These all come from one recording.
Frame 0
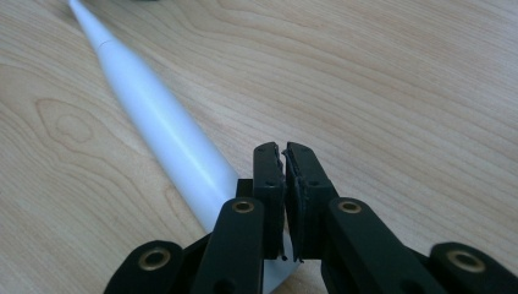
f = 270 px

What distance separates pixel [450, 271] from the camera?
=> 51 mm
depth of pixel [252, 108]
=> 147 mm
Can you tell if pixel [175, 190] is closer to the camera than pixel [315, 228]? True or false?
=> false
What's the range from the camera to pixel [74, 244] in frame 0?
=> 120 mm
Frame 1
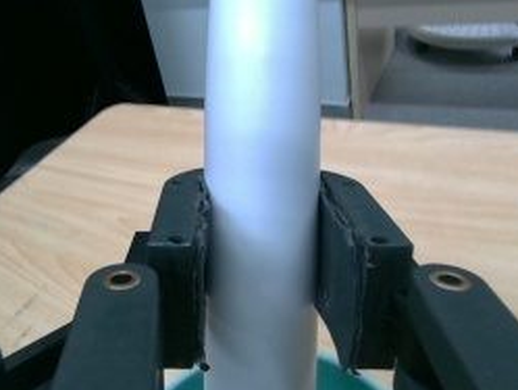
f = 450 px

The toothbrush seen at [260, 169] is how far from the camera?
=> 86 mm
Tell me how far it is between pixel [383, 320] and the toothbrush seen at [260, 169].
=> 33 mm
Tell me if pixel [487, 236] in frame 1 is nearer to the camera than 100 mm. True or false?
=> false
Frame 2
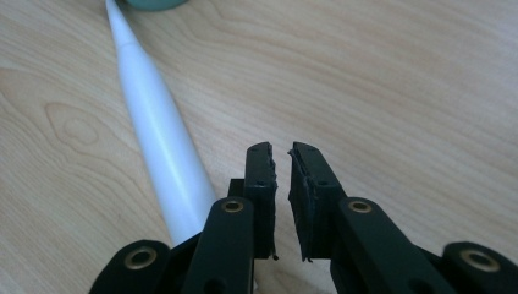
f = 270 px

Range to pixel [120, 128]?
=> 153 mm
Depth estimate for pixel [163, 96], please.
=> 145 mm
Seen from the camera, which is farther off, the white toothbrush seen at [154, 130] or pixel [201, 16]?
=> pixel [201, 16]
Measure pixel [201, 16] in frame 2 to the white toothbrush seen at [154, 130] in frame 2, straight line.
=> 102 mm
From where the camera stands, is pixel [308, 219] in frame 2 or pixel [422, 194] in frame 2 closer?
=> pixel [308, 219] in frame 2
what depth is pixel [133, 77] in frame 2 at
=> 148 mm
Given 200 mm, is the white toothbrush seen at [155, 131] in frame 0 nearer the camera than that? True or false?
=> true
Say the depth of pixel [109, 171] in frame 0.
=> 134 mm
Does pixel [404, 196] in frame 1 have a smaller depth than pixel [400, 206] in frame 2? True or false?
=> false
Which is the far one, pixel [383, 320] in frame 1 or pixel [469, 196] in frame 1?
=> pixel [469, 196] in frame 1
